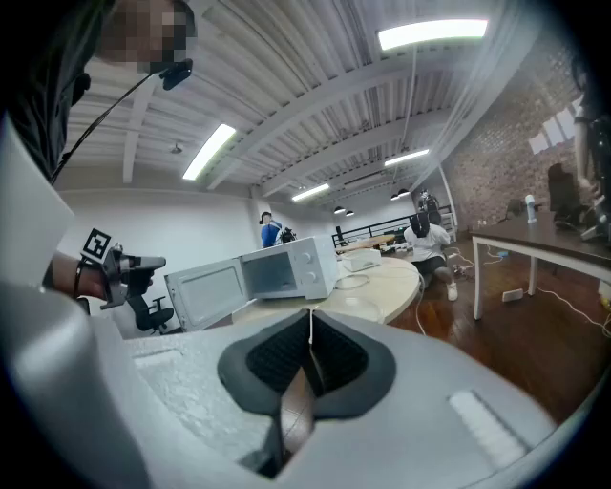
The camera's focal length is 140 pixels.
Quick one: depth of the point at (213, 273) (inches)? Roughly 20.5 inches from the viewpoint.
Give a pixel on the microwave, and its distance along the optical axis in inches. Answer "none" if you can't see it. (259, 278), 27.1 inches
Please estimate how far the point at (244, 288) lies from the point at (228, 267). I need it in inches. About 5.2 inches, straight-line.
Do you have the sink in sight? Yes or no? No.
